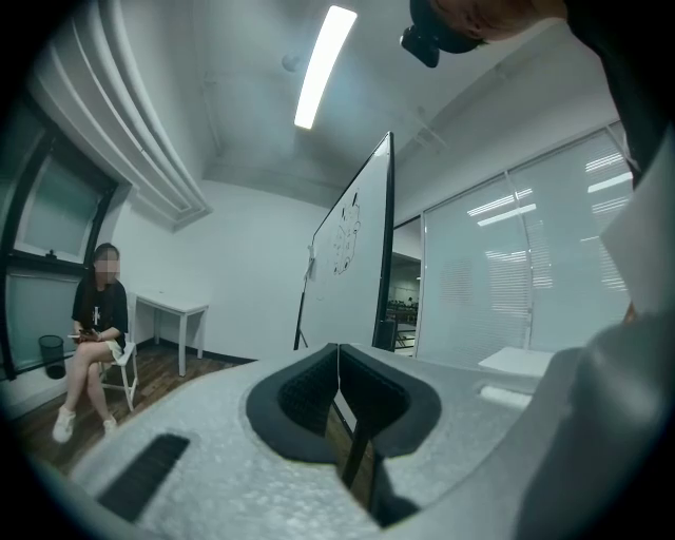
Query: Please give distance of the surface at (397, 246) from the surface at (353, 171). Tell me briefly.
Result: About 169 cm, straight-line.
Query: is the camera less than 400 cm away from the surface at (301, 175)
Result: Yes.
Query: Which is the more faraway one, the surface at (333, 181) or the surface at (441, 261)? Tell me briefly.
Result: The surface at (333, 181) is the farther one.
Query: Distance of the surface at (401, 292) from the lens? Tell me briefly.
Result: Roughly 291 cm from the viewpoint.
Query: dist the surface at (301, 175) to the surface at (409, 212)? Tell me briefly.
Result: Around 192 cm.
